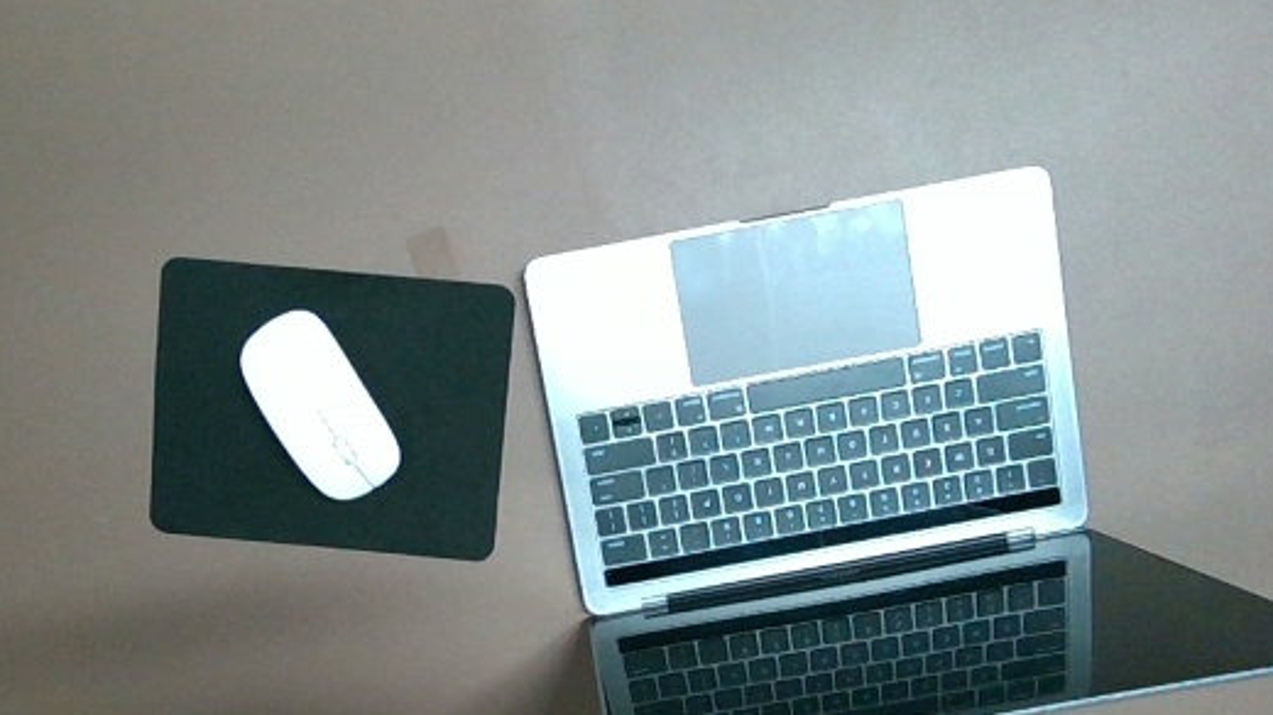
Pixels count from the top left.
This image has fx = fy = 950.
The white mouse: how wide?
55 millimetres.
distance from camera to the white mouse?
535 millimetres.
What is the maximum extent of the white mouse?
111 millimetres.
